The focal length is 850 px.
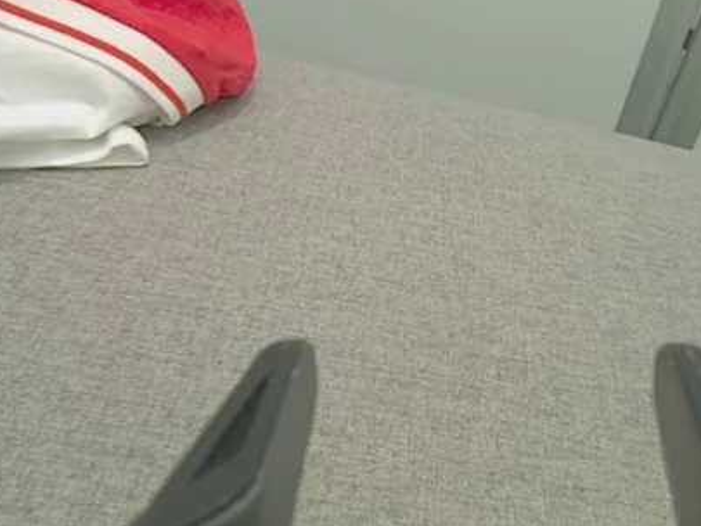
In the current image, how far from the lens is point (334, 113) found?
1.258ft

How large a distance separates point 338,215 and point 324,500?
12.5cm

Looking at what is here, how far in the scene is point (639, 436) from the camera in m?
0.23

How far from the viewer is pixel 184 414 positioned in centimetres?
22.0

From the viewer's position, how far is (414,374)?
0.791ft

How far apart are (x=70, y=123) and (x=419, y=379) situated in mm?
152

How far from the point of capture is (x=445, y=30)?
70.5 centimetres

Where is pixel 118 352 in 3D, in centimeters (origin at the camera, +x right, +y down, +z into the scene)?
(-6.1, 2.4, 23.5)

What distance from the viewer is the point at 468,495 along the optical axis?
21.0 centimetres

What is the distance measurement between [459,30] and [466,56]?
0.02m

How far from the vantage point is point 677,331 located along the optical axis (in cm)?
27.7

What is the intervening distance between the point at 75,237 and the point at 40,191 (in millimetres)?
29

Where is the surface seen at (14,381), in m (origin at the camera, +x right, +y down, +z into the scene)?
(-0.084, 0.030, 0.222)

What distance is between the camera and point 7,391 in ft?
0.72

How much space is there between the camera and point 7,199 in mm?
286

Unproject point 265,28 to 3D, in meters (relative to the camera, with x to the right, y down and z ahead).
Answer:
(-0.066, -0.193, 0.722)

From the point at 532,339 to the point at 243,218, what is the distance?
0.11 metres

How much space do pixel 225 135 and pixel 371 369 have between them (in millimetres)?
140
